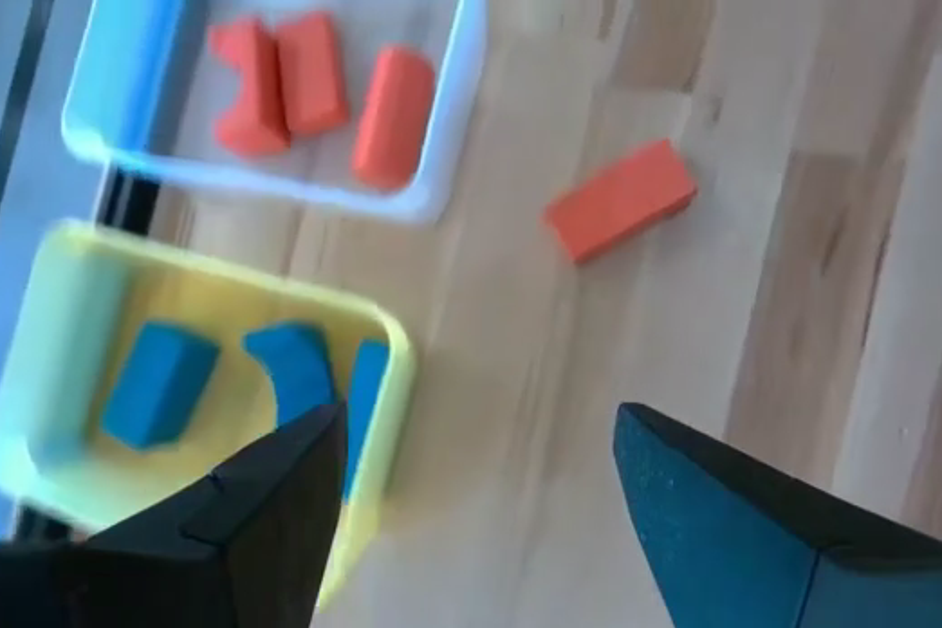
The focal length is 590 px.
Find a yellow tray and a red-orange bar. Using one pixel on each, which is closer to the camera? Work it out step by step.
Yellow tray: at (233, 403), depth ≈ 31.0 cm
Red-orange bar: at (621, 201), depth ≈ 25.3 cm
Comparison: 25.3 < 31.0
Closer to the camera: red-orange bar
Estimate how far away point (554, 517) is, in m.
0.260
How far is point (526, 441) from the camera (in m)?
0.267
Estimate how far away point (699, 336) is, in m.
0.252
